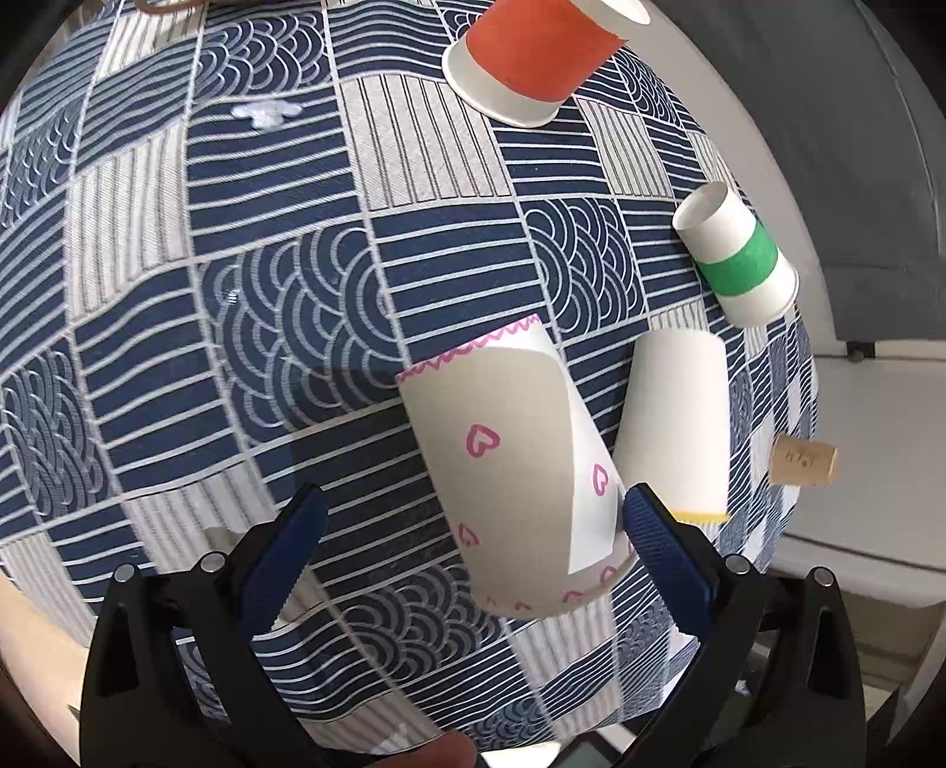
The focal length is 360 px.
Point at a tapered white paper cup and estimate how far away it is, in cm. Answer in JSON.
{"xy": [527, 484], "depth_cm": 10.0}
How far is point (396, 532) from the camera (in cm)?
14.6
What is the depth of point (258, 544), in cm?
7.2
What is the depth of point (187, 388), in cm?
10.7
